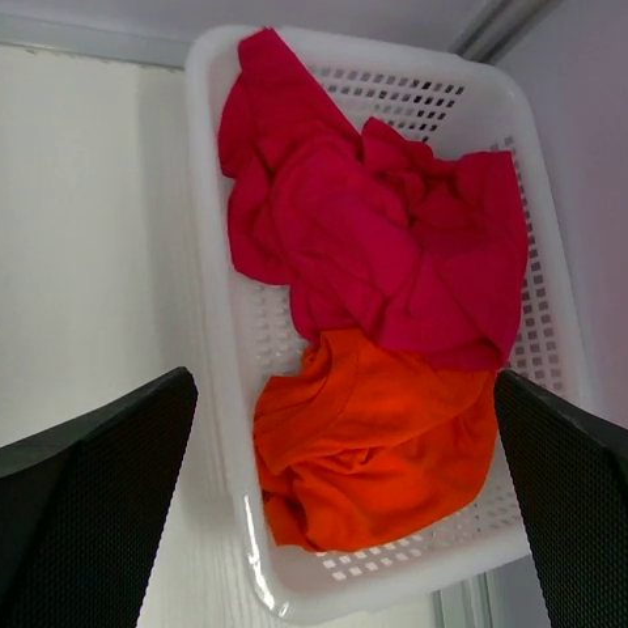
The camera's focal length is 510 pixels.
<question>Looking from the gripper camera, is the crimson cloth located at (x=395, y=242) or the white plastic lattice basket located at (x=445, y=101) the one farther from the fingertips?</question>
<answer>white plastic lattice basket</answer>
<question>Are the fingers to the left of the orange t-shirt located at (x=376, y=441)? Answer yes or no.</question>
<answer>Yes.</answer>
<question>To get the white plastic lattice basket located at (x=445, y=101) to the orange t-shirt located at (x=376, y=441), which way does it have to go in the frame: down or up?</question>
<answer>down</answer>
